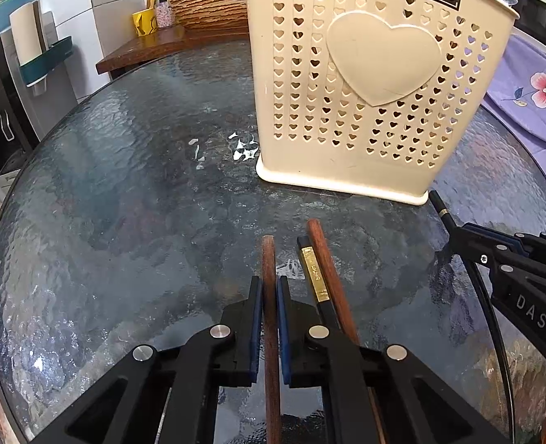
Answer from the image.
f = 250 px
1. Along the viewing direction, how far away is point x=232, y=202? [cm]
16.8
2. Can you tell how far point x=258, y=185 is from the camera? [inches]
7.0
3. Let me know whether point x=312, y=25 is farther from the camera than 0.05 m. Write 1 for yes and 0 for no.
1
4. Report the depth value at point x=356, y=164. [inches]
6.0
